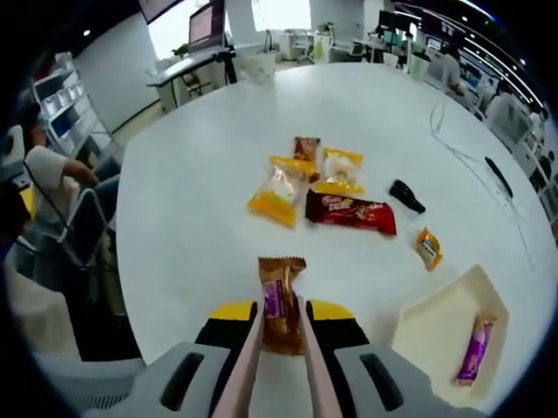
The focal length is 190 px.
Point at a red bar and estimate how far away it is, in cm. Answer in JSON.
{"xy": [350, 212], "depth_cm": 16.7}
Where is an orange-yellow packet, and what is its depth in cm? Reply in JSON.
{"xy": [277, 192], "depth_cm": 17.8}
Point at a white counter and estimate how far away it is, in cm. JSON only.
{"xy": [192, 218], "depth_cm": 19.5}
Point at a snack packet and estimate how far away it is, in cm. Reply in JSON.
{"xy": [280, 300], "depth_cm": 12.0}
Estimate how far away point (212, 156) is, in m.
0.247
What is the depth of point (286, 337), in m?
0.112
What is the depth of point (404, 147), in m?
0.230
